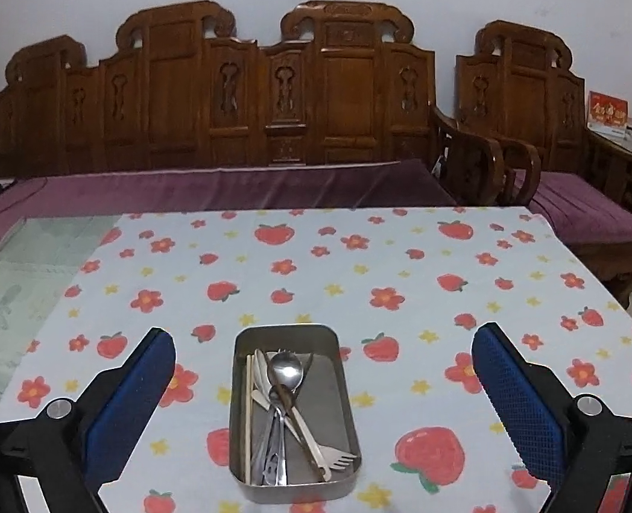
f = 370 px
Looking at this photo, what's the depth of point (204, 426)?
[A] 27 cm
[B] 38 cm
[B]
Need depth of point (532, 436) from the camera.
[A] 2 cm
[B] 4 cm
[C] 3 cm
[D] 7 cm
[D]
Compute the norm of the vector from point (267, 125) to point (255, 304).
[A] 221 cm
[B] 98 cm
[C] 147 cm
[B]
distance from camera to point (543, 484)?
[A] 49 cm
[B] 29 cm
[B]
Can you tell how far point (267, 125) is from the camera?
[A] 63 cm
[B] 29 cm
[C] 135 cm
[C]
Which is further off, point (289, 293) or point (456, 440)?
[A] point (289, 293)
[B] point (456, 440)
[A]
How far back from the lens is point (255, 304)?
[A] 35 cm
[B] 57 cm
[C] 22 cm
[D] 14 cm
[B]
